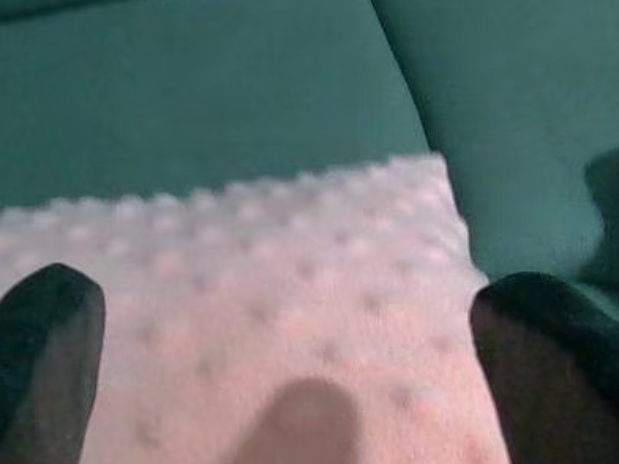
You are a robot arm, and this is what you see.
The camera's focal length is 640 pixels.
The point at (583,220) — depth?
A. 0.322 m B. 0.074 m C. 0.155 m
A
how far away is the point at (199,134) from the camera in this shot
A. 0.649 m B. 0.331 m C. 0.464 m D. 0.910 m
B
Seen from the camera, which is farther off, the point at (333,147) or the point at (225,352)?
A. the point at (225,352) B. the point at (333,147)
B
How far would I have to move to get from the point at (333,147) to the point at (583,220) in a straight line?
A. 0.125 m B. 0.229 m
A
Estimate how far the point at (608,420) lies from the point at (199,134) in the physical scene.
A. 0.285 m B. 0.790 m C. 0.474 m
A
From the camera, how far is the point at (337,456)?
A. 0.123 m B. 0.260 m
A
Is the point at (499,116) further away from the camera than the point at (608,420)?
A. Yes B. No
A
